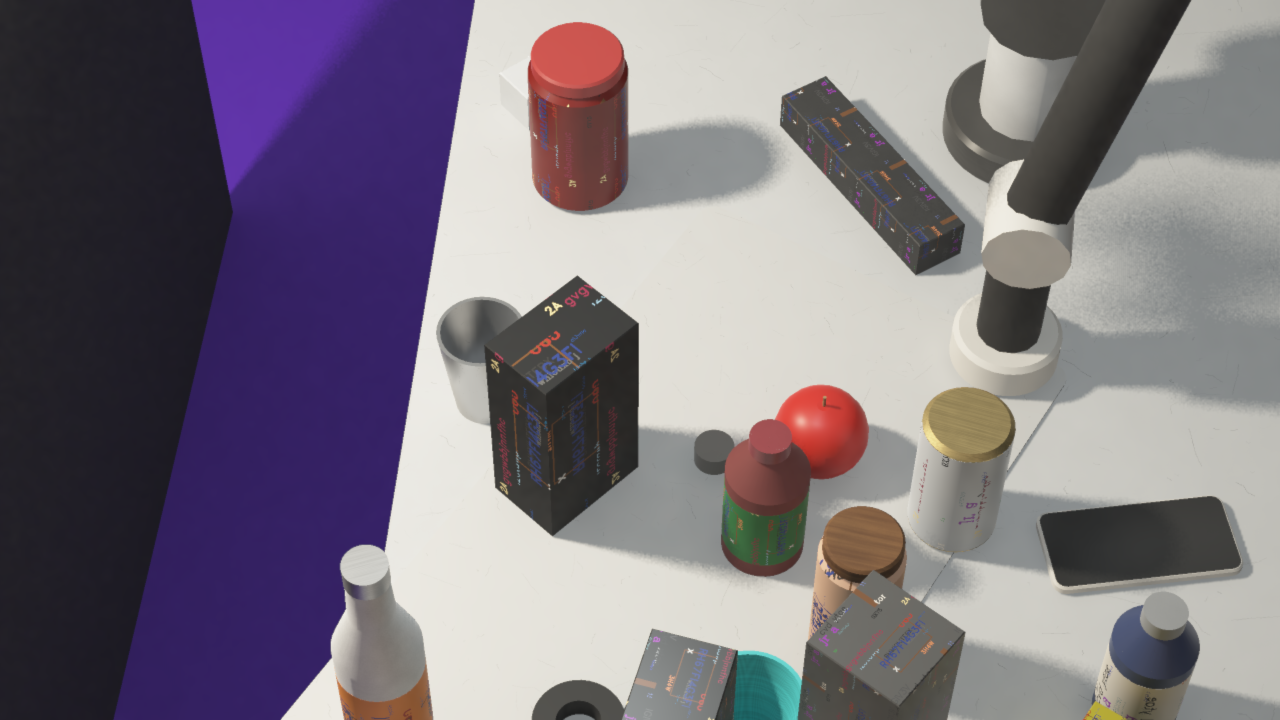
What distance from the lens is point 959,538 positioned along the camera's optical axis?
1.74 meters

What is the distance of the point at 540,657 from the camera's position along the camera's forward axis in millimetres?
1700

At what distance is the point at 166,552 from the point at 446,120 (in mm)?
690

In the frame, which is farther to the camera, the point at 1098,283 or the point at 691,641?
the point at 1098,283

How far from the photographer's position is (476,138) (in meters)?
2.02

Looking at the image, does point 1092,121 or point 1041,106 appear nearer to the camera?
point 1092,121

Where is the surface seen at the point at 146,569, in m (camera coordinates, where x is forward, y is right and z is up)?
(2.515, -0.521, -0.221)

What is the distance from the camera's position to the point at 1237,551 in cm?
175.2

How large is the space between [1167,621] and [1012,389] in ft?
1.01

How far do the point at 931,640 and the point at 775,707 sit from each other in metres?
0.19

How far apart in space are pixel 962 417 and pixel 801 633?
0.638ft

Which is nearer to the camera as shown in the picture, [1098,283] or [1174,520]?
[1174,520]

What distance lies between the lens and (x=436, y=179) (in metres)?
2.87

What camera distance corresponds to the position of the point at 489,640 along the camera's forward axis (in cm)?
170.9

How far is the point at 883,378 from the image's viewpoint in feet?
6.09

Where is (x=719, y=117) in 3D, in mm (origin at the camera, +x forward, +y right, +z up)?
(2033, 68, 207)

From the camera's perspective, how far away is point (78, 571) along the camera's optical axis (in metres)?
2.25
